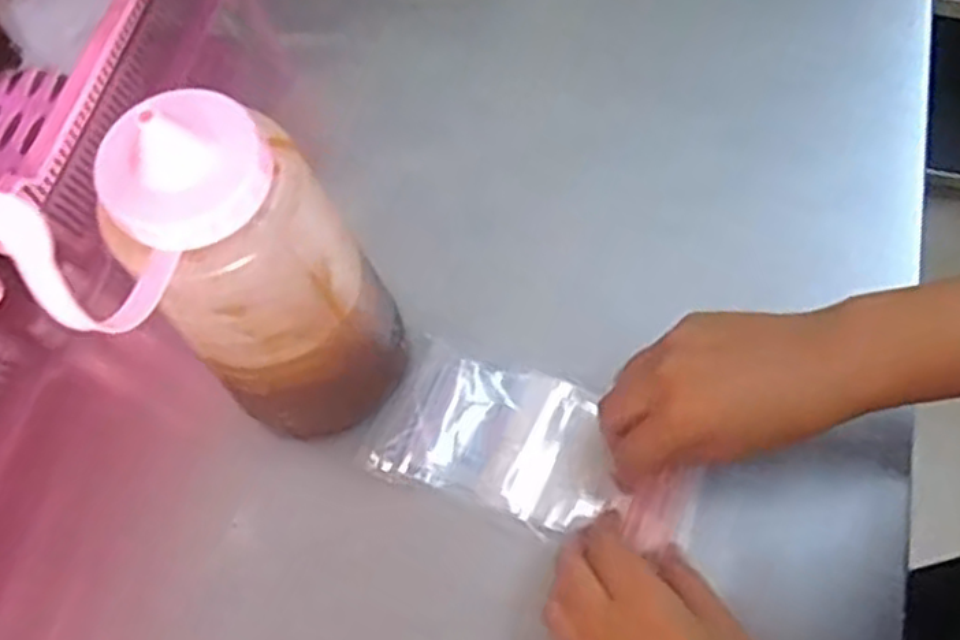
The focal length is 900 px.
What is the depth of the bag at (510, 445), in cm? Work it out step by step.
Opposite edges: (390, 400), (692, 511)
Real size ≈ 16.7 cm
Apparent size = √((692 - 390)² + (511 - 400)²) = 322 px
Distance = focal length × real size / apparent size = 900 × 16.7 / 322 = 46.7 cm
